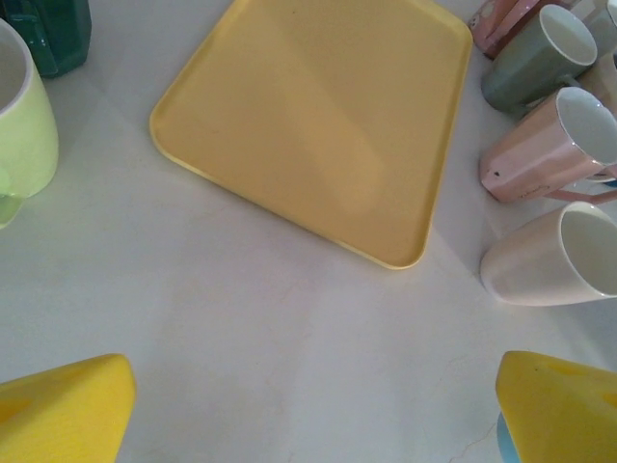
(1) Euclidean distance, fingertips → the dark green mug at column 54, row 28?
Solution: 29.7 cm
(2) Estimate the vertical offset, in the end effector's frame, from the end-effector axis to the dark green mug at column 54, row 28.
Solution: up 8.6 cm
